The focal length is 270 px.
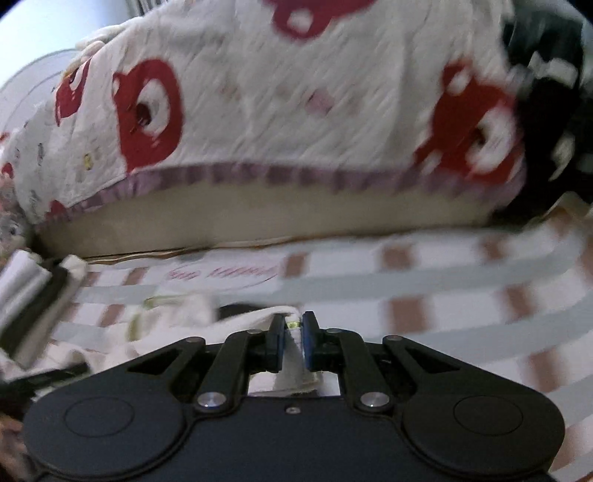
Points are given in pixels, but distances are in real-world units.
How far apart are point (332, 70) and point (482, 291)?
1.398 feet

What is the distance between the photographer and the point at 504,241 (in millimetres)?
432

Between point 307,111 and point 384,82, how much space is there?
0.137 metres

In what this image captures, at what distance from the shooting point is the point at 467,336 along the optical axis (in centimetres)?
32.3

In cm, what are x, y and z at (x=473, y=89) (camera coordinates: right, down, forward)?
(29.7, -28.0, 31.4)

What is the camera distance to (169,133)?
1.538 feet

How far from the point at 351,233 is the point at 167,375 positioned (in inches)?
20.84

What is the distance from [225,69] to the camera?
37.7cm

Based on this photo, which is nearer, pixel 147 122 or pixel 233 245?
pixel 147 122

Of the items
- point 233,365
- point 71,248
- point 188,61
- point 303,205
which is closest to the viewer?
point 233,365

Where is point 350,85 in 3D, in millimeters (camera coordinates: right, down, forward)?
(93, -279, 372)

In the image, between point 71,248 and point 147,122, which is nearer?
point 147,122

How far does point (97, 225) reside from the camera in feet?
2.233

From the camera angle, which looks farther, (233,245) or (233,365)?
(233,245)

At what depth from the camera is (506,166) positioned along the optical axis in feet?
1.195

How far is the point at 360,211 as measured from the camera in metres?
0.532

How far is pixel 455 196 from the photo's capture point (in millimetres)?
450

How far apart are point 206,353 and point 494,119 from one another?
519 mm

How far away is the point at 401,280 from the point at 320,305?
0.141 metres

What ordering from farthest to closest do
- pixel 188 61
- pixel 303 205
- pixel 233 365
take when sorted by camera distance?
pixel 303 205 > pixel 188 61 > pixel 233 365

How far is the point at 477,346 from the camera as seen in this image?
1.012 ft

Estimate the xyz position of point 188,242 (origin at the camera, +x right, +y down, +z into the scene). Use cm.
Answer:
(-25.8, -4.5, 66.4)

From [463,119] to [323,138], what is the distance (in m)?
0.250
